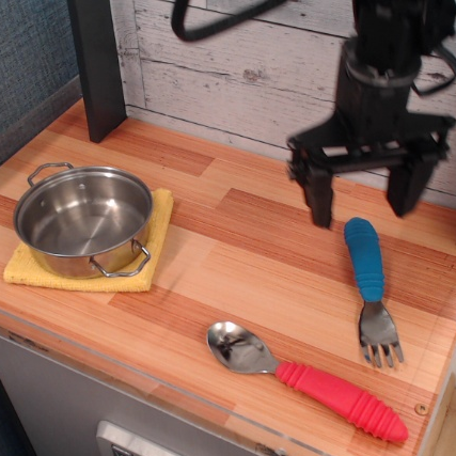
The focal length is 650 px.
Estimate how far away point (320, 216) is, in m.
0.41
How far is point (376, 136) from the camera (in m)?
0.38
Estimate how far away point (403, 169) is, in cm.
41.8
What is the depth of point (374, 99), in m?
0.36
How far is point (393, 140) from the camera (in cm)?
38.4
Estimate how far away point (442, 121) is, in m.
0.40
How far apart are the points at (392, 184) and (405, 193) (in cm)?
2.1
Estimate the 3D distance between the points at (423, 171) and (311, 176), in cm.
7.1
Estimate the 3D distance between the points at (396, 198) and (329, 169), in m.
0.07
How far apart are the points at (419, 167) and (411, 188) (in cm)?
1.7
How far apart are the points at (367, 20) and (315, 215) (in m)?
0.12
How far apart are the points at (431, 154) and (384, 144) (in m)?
0.04
